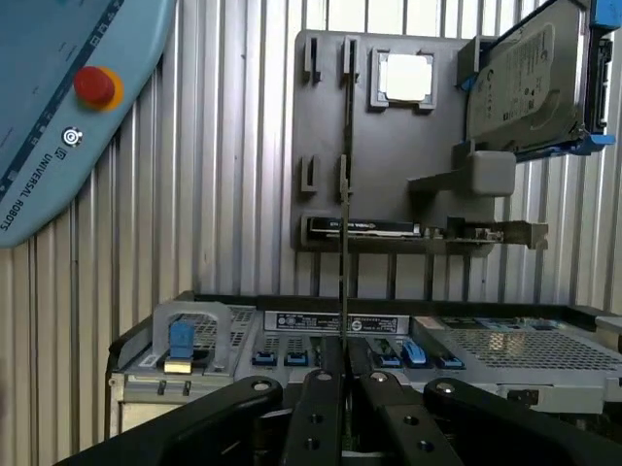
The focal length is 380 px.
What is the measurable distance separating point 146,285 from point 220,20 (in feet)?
0.895

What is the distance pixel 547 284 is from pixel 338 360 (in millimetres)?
375

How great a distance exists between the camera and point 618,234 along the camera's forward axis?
408 millimetres

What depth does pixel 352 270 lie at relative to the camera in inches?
15.52

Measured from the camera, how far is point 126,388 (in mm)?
216

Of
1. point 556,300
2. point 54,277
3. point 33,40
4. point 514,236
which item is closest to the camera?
point 514,236

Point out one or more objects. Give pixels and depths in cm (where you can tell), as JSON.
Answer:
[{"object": "open computer case", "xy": [293, 325], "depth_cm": 37.6}, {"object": "ram", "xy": [344, 252]}, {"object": "hard drive", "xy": [529, 83], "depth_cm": 28.3}, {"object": "processor", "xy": [407, 78], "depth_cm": 36.3}, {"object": "grey holder tray", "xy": [390, 155], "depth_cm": 38.0}]

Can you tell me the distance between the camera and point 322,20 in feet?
1.243

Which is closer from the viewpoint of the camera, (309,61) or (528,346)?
(528,346)

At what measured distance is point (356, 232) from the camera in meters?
0.310

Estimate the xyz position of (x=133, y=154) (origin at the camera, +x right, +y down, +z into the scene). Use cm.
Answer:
(-17.4, -8.2, 37.4)

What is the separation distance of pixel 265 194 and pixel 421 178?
5.91 inches

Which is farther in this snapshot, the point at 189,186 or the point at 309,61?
the point at 189,186

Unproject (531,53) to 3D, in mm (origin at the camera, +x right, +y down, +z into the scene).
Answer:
(164, -137, 281)

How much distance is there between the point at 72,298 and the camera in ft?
1.236

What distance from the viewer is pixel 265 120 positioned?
379 millimetres

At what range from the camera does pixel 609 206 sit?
40.6 cm

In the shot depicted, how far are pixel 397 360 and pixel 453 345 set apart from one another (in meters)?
0.068
